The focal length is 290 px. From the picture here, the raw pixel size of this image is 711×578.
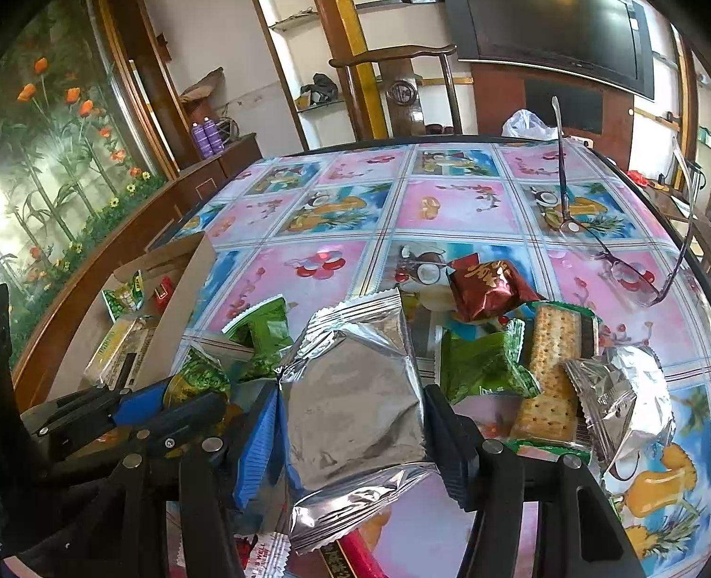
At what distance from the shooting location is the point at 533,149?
0.391 metres

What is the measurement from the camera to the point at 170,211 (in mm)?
1130

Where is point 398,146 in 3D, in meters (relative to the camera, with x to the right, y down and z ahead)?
(0.082, -0.274, 0.501)

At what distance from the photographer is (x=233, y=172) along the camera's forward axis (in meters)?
1.379

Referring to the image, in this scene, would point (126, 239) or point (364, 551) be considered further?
point (126, 239)

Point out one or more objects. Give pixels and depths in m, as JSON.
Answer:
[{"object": "dark red packet", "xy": [487, 281], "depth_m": 0.169}, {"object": "silver foil packet", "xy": [354, 392], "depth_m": 0.102}, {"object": "green packet", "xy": [483, 364], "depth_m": 0.130}]

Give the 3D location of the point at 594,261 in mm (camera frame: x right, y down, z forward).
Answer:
(215, -30, 192)

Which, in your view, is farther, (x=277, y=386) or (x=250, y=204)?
(x=250, y=204)

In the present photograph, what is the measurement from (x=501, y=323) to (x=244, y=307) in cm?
21.4

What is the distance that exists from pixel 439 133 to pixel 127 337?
1.418 metres

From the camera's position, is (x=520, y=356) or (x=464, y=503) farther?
(x=520, y=356)

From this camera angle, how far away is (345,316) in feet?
0.430

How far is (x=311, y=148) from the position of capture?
1.358 m

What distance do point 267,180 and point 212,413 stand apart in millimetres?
484

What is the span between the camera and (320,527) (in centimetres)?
7.5

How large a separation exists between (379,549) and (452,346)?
0.385 ft

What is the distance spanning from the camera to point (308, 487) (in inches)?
3.19

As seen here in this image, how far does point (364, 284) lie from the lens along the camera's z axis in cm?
23.4
